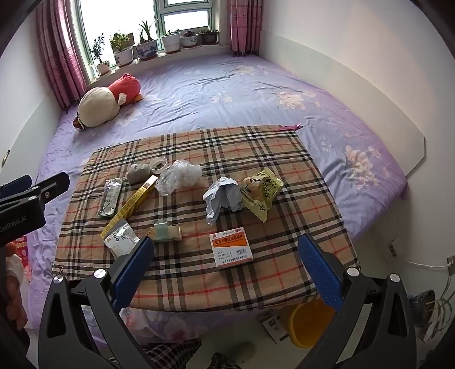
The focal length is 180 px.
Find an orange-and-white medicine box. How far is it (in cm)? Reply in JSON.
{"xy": [232, 250], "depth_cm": 22.3}
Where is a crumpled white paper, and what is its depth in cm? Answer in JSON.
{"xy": [223, 197], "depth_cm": 26.1}
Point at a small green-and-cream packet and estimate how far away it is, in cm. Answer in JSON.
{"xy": [168, 231], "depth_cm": 23.3}
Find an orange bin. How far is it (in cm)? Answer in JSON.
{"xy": [308, 324], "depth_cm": 55.7}
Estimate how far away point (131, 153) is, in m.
0.377
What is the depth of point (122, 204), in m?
0.287
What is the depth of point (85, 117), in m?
0.767
